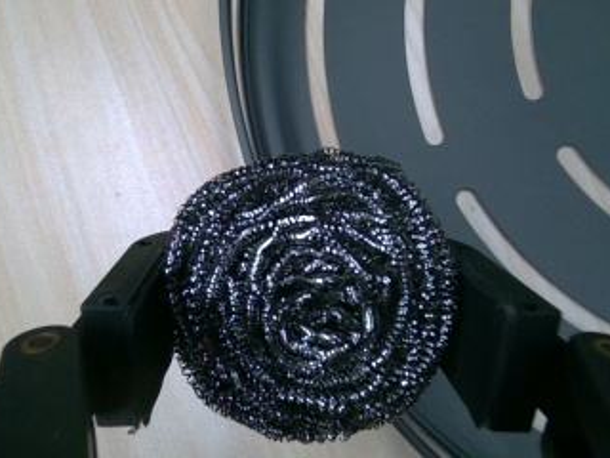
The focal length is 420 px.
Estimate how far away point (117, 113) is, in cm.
18.9
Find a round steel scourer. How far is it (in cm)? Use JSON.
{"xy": [311, 275], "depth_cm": 6.2}
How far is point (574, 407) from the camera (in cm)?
5.7
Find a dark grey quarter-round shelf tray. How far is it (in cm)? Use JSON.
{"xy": [595, 113], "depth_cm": 15.6}
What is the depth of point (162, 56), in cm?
18.6
